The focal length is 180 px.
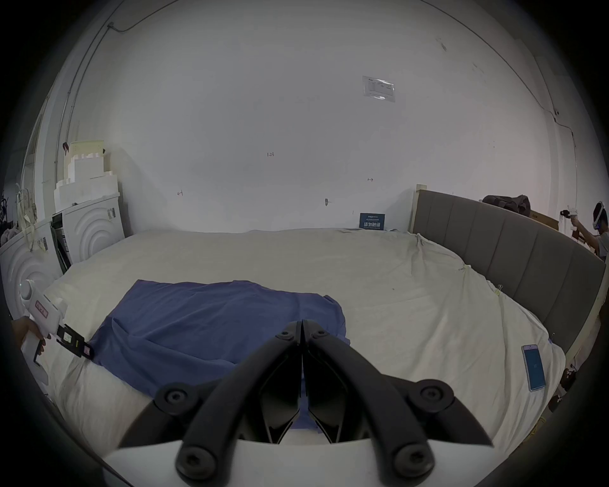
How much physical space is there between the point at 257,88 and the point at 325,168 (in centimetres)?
67.8

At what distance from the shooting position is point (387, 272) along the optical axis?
1.946 ft

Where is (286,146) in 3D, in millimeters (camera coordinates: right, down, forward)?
(-105, -572, 956)

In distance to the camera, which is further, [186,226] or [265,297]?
[186,226]

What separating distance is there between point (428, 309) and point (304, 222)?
85.7 centimetres

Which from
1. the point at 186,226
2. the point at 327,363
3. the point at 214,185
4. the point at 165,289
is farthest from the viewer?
the point at 186,226

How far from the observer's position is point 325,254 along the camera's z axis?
73.8 cm

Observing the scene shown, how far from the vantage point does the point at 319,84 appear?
2.668 ft

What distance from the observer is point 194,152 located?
930 millimetres

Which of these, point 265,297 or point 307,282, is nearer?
point 265,297

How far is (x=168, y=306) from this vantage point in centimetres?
38.2

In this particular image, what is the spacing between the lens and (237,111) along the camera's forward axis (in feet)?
2.810

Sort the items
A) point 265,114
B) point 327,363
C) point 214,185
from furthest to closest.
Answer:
point 214,185 → point 265,114 → point 327,363

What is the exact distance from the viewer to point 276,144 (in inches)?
37.36

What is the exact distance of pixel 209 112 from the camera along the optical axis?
84.1cm

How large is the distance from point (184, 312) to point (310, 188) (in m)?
0.911

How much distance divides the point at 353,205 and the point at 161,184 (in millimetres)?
1350

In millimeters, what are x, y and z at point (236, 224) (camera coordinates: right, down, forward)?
(-440, -123, 1107)

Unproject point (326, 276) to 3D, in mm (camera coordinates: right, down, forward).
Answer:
(70, 106, 576)

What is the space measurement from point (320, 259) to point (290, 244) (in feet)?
0.653

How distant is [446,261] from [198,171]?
4.736 ft

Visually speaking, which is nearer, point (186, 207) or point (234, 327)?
point (234, 327)

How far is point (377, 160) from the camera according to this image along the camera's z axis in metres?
0.994
